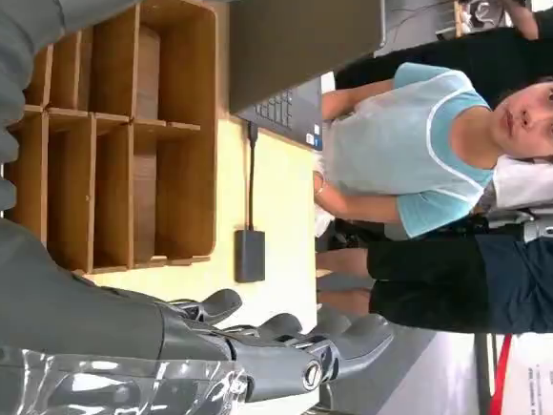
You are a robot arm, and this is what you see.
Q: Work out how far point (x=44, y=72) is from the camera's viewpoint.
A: ~11.1 in
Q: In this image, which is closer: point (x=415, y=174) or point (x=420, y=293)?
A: Point (x=415, y=174)
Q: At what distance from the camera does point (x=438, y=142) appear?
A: ~39.4 in
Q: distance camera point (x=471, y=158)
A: ~38.3 in
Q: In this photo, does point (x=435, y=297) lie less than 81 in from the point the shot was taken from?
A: Yes
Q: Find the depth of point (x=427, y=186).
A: ~40.7 in
